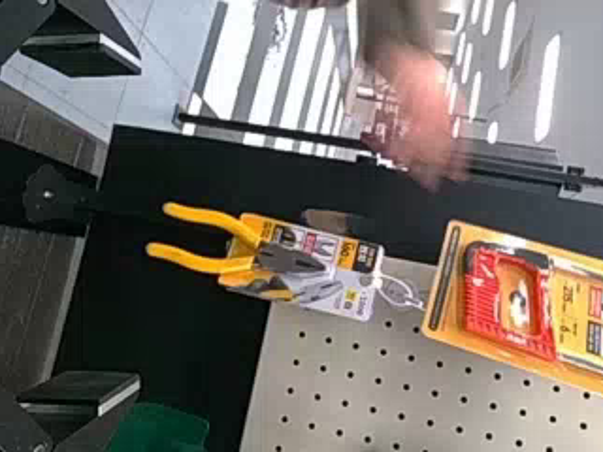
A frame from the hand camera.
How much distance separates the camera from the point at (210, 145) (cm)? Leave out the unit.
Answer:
51
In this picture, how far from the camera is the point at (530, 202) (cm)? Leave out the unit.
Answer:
43
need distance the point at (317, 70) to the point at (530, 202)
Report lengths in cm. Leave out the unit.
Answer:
388
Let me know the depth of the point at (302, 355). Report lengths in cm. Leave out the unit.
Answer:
43
